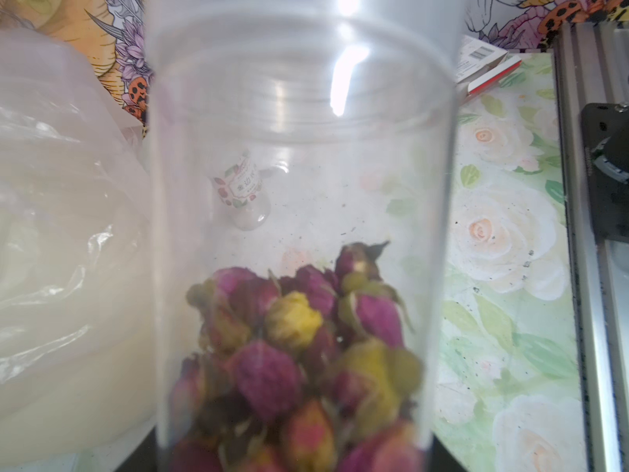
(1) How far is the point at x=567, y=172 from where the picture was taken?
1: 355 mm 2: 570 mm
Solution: 1
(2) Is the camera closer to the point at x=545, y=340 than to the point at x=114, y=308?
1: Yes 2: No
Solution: 2
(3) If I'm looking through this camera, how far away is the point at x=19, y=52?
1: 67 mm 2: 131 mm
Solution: 2
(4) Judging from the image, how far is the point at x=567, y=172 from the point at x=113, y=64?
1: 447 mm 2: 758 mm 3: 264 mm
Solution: 2
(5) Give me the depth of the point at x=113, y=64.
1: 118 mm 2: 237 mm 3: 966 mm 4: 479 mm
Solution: 4
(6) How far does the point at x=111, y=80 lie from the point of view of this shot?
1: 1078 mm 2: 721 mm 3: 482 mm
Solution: 3
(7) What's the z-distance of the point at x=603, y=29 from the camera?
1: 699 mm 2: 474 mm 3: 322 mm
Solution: 2
